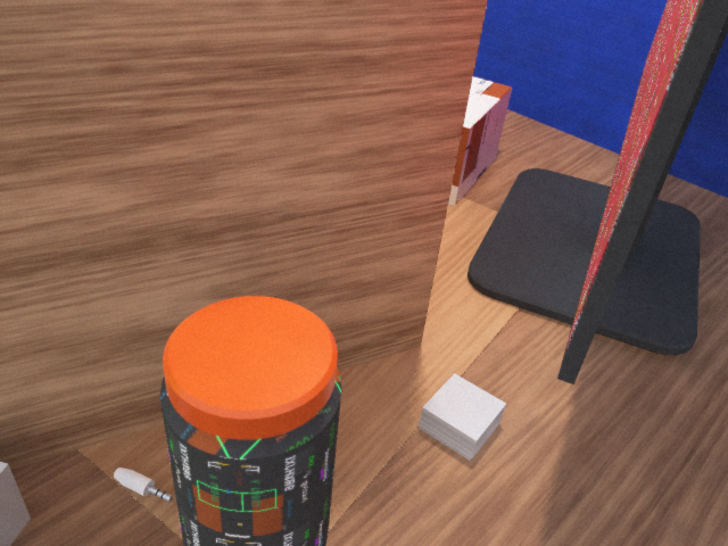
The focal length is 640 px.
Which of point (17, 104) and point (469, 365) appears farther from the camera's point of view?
point (469, 365)

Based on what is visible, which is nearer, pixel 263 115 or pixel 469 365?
pixel 263 115

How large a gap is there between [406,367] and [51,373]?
0.687ft

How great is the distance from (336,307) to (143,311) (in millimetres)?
110

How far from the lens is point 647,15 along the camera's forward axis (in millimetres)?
690

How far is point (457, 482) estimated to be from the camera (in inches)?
13.87

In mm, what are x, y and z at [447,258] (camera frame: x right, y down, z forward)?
(68, -12, 519)

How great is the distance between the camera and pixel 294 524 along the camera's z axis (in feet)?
0.853

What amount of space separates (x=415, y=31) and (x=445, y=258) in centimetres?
25.2

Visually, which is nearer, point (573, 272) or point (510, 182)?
point (573, 272)

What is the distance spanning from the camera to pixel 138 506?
32.5 centimetres

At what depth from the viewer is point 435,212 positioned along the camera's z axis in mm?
365

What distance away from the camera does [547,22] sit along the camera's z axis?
770mm

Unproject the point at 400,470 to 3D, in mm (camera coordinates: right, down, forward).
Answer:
(21, 110, 356)

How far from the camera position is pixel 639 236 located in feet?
1.619

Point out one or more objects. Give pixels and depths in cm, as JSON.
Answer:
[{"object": "block", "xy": [462, 416], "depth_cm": 36.6}, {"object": "jar", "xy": [251, 423], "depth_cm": 21.7}, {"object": "plug", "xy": [140, 484], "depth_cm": 32.5}, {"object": "monitor", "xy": [569, 209], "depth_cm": 57.9}]

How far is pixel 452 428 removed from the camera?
36.2cm

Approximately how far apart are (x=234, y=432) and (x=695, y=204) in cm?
56.9
